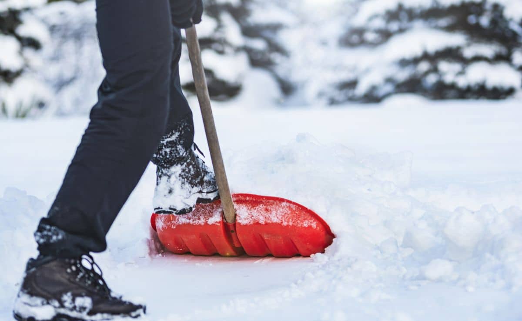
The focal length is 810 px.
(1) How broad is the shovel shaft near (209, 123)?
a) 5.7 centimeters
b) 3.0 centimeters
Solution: b)
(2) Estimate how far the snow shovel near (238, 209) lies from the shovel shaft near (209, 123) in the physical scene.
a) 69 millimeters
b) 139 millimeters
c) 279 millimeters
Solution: c)
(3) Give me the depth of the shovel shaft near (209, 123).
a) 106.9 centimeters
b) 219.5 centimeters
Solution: b)
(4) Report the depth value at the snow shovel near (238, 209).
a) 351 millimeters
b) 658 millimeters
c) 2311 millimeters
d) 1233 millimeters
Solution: c)
